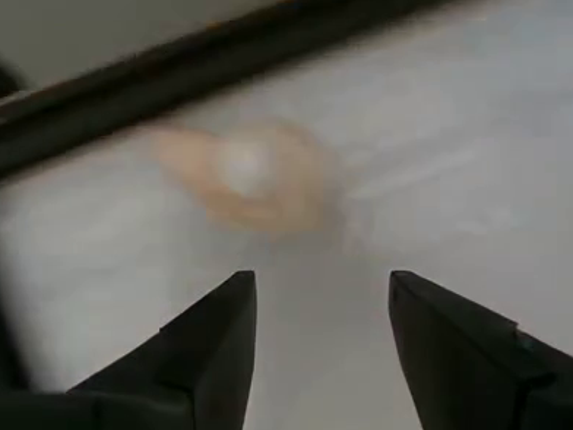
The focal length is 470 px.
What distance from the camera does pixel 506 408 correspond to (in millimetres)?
61

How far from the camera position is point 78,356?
178 mm

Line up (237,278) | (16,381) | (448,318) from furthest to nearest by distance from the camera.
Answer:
(16,381), (237,278), (448,318)

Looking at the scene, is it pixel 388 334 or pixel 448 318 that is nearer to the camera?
pixel 448 318

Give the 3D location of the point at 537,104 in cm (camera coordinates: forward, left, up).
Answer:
(18.2, -9.6, 4.2)

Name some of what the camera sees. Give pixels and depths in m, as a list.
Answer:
- whitish garlic bulb (246, 177): 0.182 m

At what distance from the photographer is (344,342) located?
0.585 feet

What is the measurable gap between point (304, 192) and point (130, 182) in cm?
6.7

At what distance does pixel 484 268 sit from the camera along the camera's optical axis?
0.179 meters

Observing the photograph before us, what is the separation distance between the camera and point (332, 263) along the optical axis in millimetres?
180

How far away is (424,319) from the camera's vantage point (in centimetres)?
8.5

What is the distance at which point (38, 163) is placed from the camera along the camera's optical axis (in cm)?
18.2

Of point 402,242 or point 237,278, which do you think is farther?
point 402,242

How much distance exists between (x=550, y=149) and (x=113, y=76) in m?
0.167

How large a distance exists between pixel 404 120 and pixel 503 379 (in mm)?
135

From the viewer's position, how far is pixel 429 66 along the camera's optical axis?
183mm

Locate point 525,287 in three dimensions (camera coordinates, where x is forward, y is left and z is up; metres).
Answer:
(0.179, -0.090, -0.027)

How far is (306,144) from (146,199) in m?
0.065
